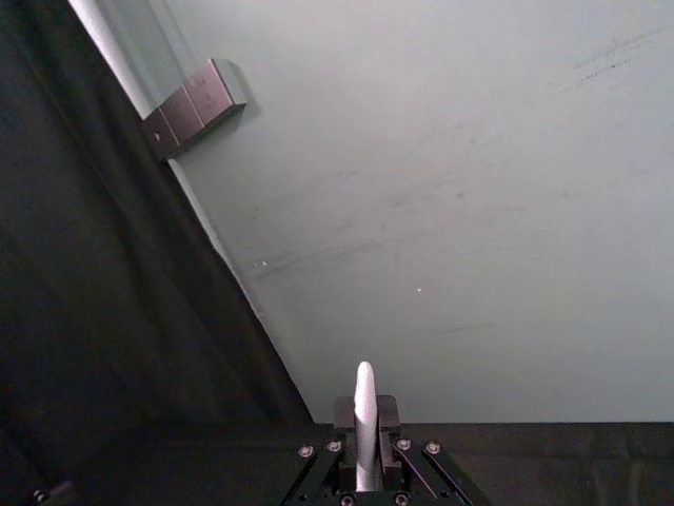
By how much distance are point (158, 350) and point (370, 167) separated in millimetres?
597

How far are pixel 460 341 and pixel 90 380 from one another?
2.373 ft

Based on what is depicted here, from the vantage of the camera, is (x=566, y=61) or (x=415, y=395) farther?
(x=415, y=395)

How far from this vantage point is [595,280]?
1.969 feet

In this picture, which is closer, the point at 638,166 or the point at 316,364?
the point at 638,166

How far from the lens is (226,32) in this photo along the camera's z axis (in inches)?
28.74

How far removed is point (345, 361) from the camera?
90.7 cm

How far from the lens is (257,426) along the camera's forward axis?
61.7 cm

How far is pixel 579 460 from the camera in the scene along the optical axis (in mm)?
330

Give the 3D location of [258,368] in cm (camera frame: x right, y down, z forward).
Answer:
(-17.9, 26.4, 95.1)

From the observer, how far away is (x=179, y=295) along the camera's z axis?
91.5 cm

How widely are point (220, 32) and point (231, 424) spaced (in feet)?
2.213

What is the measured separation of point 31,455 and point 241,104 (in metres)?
0.740

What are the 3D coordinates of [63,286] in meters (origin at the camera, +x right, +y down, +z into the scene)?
(-0.528, 0.063, 0.795)

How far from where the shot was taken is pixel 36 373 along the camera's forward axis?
758 mm

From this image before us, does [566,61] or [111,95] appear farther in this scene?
[111,95]

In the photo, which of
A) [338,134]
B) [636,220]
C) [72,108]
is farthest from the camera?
[72,108]

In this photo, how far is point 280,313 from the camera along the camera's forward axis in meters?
0.948

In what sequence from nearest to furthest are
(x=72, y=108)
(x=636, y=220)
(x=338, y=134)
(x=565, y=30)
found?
1. (x=565, y=30)
2. (x=636, y=220)
3. (x=338, y=134)
4. (x=72, y=108)

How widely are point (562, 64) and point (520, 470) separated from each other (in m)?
0.474

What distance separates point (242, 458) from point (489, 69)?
624mm

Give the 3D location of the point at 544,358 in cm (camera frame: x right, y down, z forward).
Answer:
(34.6, 17.5, 68.5)

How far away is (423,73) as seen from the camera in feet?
1.978
